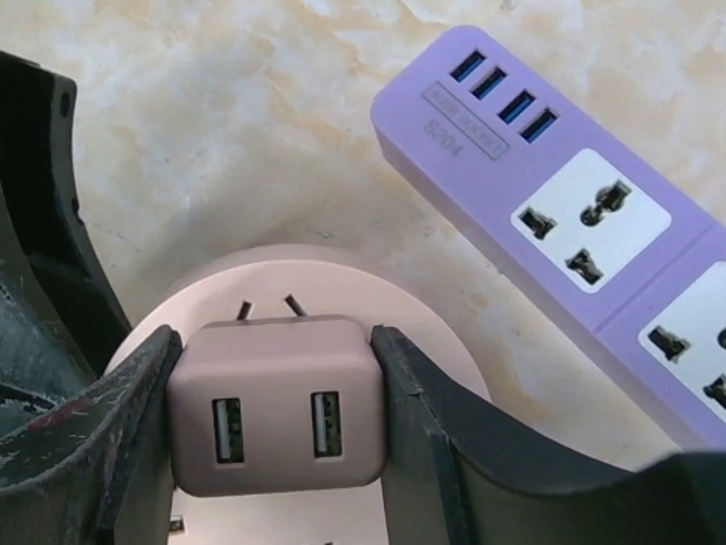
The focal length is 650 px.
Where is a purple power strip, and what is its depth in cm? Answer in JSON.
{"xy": [723, 348], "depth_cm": 17.6}
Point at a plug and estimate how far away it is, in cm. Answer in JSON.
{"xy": [274, 385], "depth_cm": 11.5}
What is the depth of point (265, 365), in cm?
11.6
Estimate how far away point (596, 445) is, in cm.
20.5
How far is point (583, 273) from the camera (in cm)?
19.0
